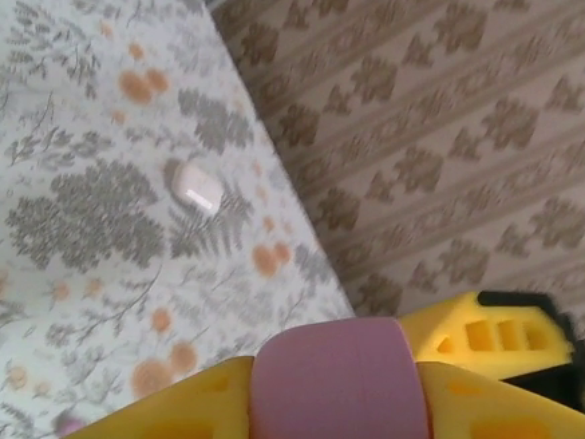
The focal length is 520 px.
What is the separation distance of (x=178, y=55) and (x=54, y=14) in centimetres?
16.4

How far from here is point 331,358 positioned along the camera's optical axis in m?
0.078

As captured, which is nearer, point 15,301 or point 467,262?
point 15,301

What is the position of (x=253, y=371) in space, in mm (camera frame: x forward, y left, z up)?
(80, 6, -23)

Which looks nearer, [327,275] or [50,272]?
[50,272]

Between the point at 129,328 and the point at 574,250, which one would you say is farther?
the point at 574,250

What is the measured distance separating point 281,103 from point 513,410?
75.4 cm

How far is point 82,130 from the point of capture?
19.05 inches

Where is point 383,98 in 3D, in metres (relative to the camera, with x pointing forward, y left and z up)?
(0.715, -0.127, 0.169)

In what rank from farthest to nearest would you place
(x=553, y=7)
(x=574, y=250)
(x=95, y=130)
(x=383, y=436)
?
1. (x=574, y=250)
2. (x=553, y=7)
3. (x=95, y=130)
4. (x=383, y=436)

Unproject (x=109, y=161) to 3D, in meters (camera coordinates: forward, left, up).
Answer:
(0.495, 0.170, 0.055)

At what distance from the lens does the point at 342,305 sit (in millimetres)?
712

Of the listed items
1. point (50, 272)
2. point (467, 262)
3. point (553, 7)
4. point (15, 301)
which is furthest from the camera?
point (467, 262)

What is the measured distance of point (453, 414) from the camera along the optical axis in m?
0.071

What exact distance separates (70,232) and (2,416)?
0.144 m

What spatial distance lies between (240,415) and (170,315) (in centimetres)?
42.1

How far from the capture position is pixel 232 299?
0.551 meters

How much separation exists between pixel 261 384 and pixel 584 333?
69.3cm

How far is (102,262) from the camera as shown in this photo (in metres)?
0.445

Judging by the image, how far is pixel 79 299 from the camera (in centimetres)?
41.6

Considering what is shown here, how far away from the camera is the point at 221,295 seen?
0.540 m

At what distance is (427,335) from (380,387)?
0.094m

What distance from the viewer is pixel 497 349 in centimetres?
16.8
